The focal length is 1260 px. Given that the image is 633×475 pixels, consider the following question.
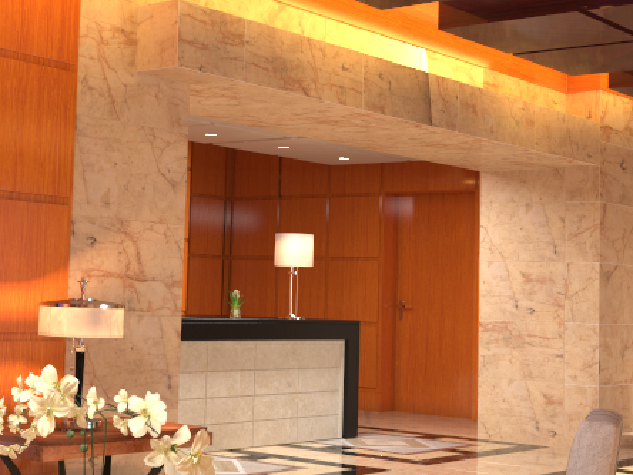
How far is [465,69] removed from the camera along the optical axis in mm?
11288

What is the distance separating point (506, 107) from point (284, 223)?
5.91 m

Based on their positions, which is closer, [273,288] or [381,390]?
[381,390]

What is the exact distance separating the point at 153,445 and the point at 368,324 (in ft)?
40.1

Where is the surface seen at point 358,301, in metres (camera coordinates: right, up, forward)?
(0.51, -0.79, 15.84)

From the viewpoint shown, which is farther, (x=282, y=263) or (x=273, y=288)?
(x=273, y=288)

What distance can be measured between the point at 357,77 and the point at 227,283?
8156mm

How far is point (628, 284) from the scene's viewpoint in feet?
43.2

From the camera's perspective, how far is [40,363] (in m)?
7.22

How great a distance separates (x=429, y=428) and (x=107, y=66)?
288 inches

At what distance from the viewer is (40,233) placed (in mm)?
7216

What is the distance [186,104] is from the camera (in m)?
8.30

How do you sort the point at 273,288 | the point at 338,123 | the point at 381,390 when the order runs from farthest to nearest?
1. the point at 273,288
2. the point at 381,390
3. the point at 338,123

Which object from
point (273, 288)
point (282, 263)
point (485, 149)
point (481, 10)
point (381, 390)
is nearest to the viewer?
point (481, 10)

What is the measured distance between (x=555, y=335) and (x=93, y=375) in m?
6.41

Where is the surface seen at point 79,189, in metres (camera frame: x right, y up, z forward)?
(-1.43, 0.29, 7.52)

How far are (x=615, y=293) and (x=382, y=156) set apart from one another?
114 inches

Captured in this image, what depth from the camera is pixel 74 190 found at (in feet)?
24.6

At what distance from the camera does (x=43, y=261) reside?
7.23 metres

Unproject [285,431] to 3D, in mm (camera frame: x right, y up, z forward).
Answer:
(-290, -1786, 11760)

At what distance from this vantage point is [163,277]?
8.12m

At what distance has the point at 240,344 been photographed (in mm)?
11198

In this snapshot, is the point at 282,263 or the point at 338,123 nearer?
the point at 338,123
